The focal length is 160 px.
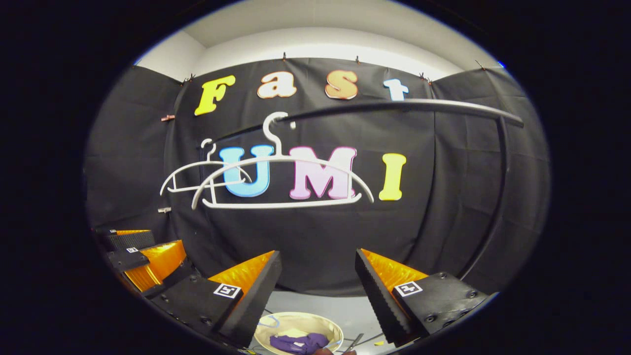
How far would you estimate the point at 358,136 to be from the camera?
0.81m

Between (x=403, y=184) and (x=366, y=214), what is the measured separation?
1.017 ft

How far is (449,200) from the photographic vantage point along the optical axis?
2.432 feet

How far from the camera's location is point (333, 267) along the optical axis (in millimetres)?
903

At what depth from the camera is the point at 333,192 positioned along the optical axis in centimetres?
81.3

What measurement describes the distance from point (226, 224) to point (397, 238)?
3.615ft

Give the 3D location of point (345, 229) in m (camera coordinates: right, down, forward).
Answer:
(0.169, 0.311, 0.858)

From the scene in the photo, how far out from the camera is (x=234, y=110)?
77.3 cm

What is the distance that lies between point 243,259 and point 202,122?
41.74 inches

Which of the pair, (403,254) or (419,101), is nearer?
(419,101)

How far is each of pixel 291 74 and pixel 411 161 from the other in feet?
3.20

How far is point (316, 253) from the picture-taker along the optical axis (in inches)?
34.46

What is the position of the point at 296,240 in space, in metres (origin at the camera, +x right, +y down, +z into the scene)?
(-0.118, 0.393, 0.856)

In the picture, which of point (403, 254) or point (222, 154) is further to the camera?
point (403, 254)

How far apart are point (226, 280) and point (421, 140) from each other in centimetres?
113.5

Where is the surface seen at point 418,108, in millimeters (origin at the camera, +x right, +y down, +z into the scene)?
(119, -96, 138)

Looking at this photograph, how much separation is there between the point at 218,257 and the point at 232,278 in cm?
115.7

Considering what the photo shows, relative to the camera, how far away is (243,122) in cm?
78.4

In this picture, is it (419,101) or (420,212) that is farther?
(420,212)

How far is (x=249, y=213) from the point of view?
0.82m

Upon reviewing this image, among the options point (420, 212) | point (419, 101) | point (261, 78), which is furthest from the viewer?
point (420, 212)

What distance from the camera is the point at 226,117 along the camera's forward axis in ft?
2.53

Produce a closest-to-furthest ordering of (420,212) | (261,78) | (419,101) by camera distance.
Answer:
(419,101) < (261,78) < (420,212)
